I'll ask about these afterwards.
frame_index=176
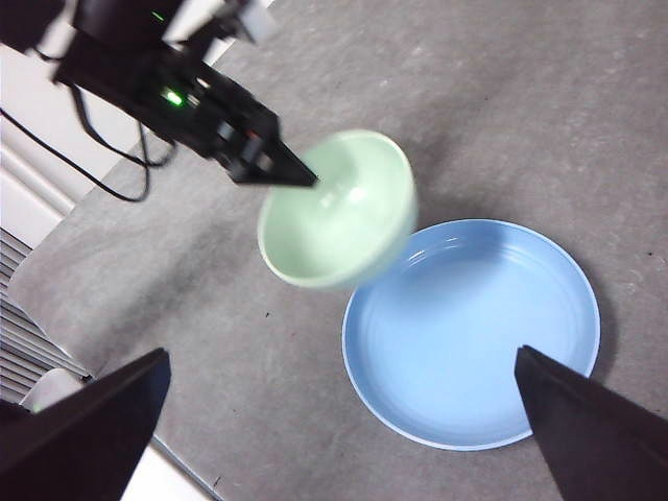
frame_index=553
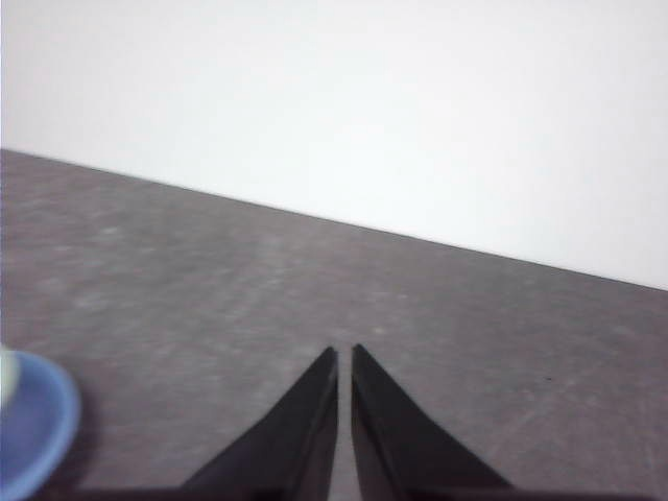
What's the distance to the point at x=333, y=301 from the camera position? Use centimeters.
58.3cm
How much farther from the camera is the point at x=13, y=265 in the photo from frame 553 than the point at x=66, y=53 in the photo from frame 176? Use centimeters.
25.3cm
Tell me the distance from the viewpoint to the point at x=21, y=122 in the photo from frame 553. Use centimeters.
86.3cm
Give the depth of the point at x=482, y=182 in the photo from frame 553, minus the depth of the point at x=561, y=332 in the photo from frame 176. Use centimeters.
35.1cm
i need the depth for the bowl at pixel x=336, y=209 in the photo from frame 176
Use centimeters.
44.3cm
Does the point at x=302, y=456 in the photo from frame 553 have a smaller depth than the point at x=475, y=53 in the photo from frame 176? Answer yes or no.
yes
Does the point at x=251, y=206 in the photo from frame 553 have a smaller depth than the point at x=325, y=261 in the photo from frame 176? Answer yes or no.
no
